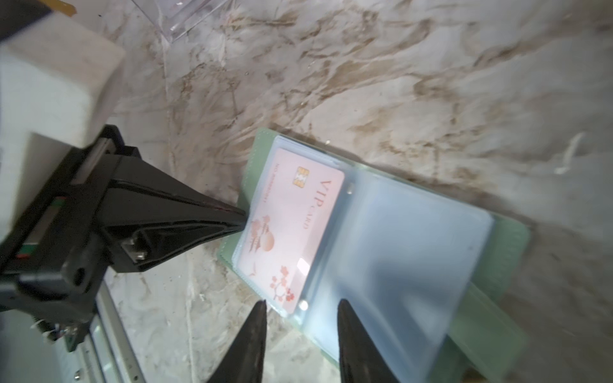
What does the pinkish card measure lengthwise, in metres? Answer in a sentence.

It measures roughly 0.087 m.

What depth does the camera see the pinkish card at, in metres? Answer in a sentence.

The camera is 0.138 m from the pinkish card.

